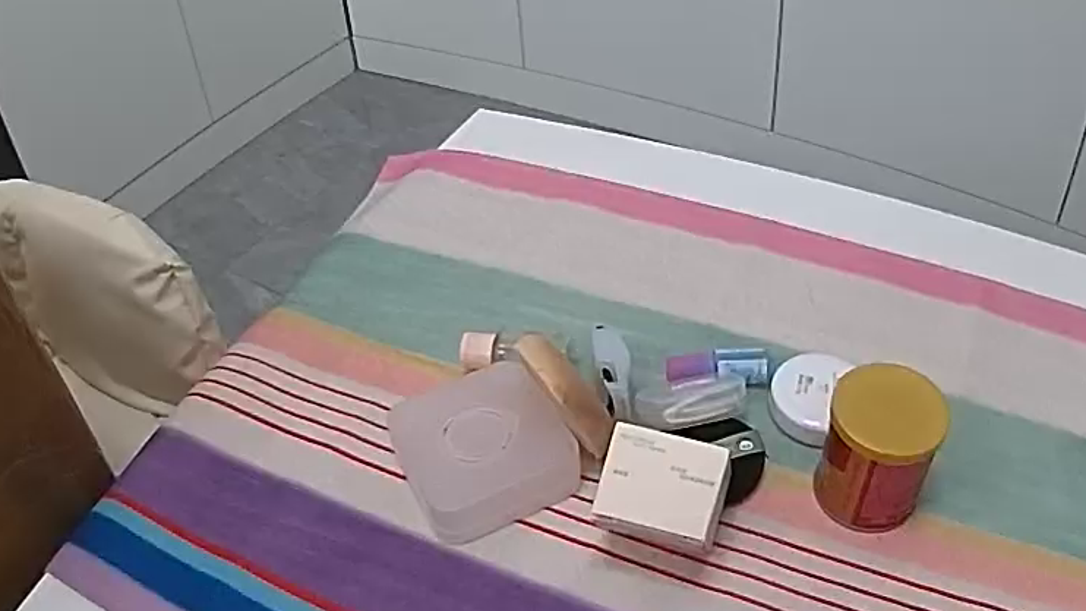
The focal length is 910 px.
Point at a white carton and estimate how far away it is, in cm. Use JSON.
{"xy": [665, 481], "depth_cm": 37.8}
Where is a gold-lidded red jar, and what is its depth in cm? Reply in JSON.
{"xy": [877, 449], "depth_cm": 37.4}
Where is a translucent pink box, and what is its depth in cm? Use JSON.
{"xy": [489, 452], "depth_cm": 43.3}
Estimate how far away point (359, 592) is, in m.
0.41
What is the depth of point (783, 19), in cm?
120.4
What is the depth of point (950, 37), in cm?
107.7
